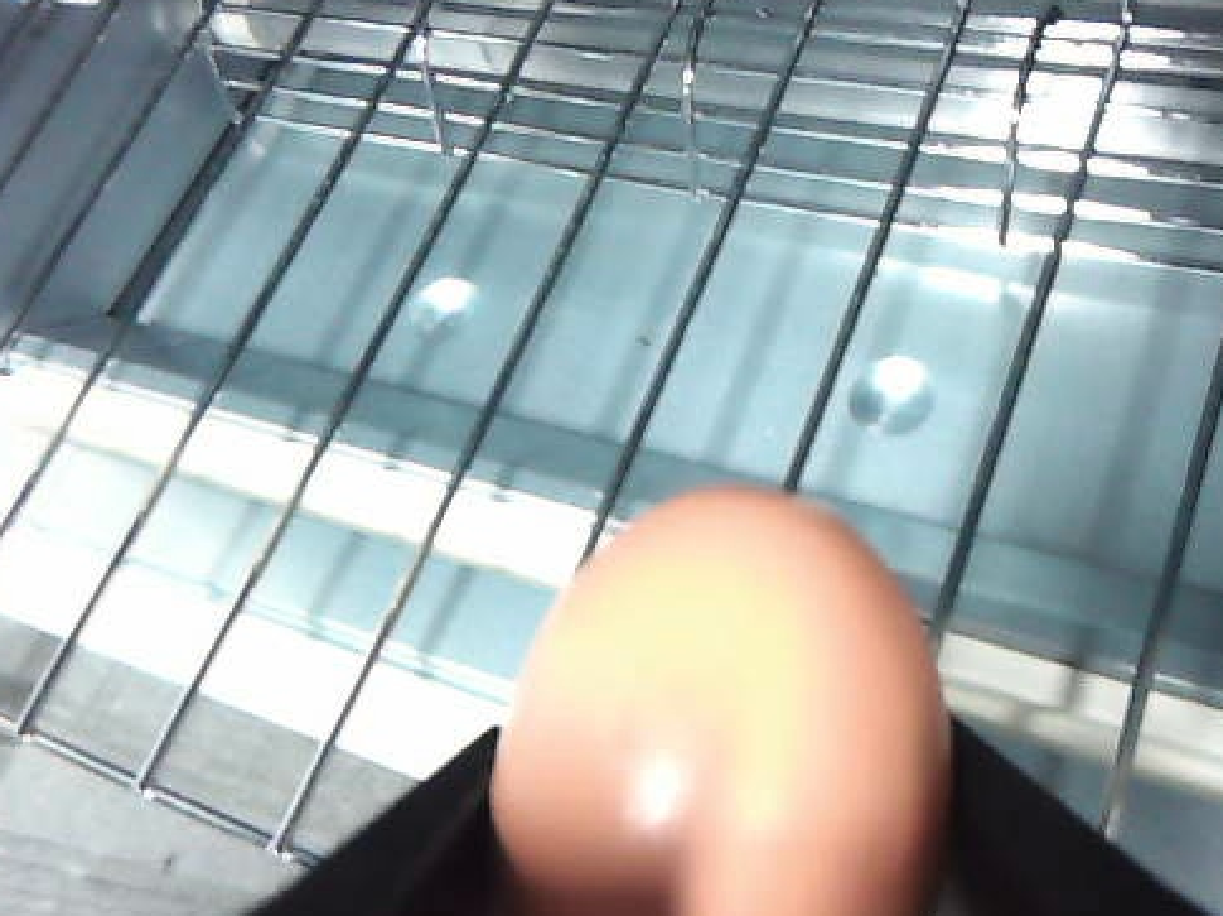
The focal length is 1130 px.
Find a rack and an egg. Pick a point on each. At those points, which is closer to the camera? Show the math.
Rack: at (1181, 109), depth ≈ 22.4 cm
Egg: at (722, 765), depth ≈ 9.2 cm
Comparison: 9.2 < 22.4
Answer: egg
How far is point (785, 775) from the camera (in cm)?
9.2
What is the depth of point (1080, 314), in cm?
22.5
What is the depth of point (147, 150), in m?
0.277
